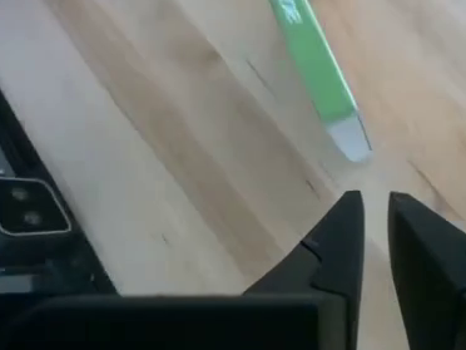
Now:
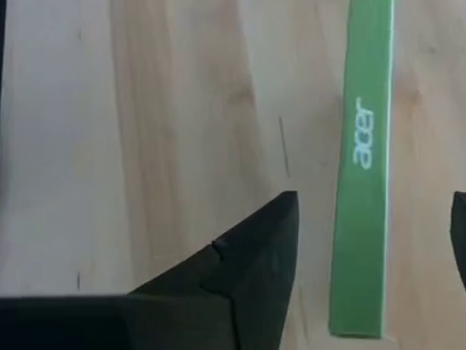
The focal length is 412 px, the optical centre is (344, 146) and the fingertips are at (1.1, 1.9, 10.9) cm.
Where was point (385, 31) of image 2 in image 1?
out of view
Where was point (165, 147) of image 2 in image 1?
[175, 123]
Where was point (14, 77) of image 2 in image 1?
[36, 130]
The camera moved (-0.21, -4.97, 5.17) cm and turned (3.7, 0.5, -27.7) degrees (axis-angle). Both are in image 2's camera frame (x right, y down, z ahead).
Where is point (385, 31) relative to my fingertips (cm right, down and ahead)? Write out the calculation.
Same point in image 1: out of view, so can't triangulate
Depth by eye ≈ 14.0 cm
Right of the camera = (x - centre x) · depth / focal length = (385 - 344) · 14.0 / 412 = 1.4 cm
Down from the camera = (y - centre y) · depth / focal length = (31 - 146) · 14.0 / 412 = -3.9 cm
From the fingertips = (right, down, depth) - fingertips = (1.4, -3.9, 14.0) - (1.1, 1.9, 10.9) = (0.3, -5.8, 3.1) cm
Would closing now pinch that exact spot? no
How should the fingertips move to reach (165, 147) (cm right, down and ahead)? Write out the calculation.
Same point in image 1: (175, 123)
Lens distortion: small
With the camera's turn undone = (175, 123) rotated by (-3.7, -0.5, 27.7) degrees = (196, 72)
Disparity in y = 72 - 147 = -75 px
Pixels from centre = 72 - 146 = -74 px
Depth = (focal length · move down - pixels from centre · move ahead) / disparity = (412 · (-4.97) - (-74) · 5.17) / (-75) = (-2047.64 - (-382.58)) / (-75) = -1665.06 / (-75) = 22.2 cm
Right of the camera = (x - centre x) · depth / focal length = (165 - 344) · 22.2 / 412 = -9.6 cm
Down from the camera = (y - centre y) · depth / focal length = (147 - 146) · 22.2 / 412 = 0.1 cm
From the fingertips = (right, down, depth) - fingertips = (-9.6, 0.1, 22.2) - (1.1, 1.9, 10.9) = (-10.7, -1.8, 11.3) cm
Would closing now pinch that exact spot? no
